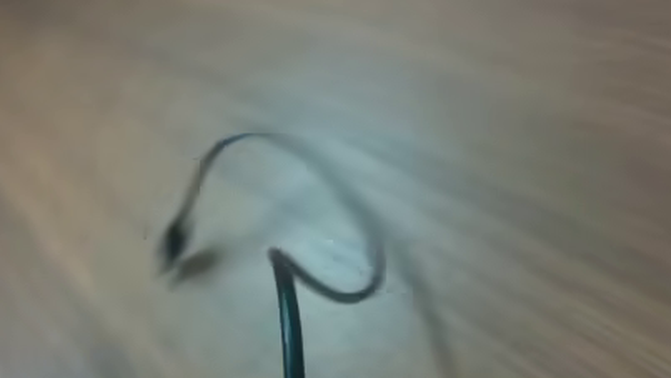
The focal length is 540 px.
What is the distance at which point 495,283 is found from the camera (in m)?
0.208

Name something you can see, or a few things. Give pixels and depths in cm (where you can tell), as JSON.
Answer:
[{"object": "small plug", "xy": [178, 240], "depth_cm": 27.7}, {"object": "thin black cable", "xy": [288, 322]}]

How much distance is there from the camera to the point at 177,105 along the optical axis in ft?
1.063

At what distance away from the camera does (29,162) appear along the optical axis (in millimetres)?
359

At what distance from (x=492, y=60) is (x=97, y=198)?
23.2cm

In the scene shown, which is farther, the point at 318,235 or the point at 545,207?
the point at 318,235

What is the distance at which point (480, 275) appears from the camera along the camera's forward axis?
0.212 m

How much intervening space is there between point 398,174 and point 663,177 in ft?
0.329

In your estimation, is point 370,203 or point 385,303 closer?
point 385,303

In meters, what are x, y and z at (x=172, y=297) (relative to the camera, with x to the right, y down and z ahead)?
(-0.082, 0.054, 0.263)

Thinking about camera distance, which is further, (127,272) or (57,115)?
(57,115)

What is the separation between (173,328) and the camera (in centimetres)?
25.4

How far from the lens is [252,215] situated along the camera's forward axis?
266 millimetres

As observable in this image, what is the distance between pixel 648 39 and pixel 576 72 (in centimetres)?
2.9

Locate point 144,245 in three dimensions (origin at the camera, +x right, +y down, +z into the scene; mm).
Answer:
(-104, 31, 285)

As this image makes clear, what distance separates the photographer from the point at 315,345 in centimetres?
22.4

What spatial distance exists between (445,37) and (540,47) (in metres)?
0.045

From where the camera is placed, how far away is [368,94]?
271mm
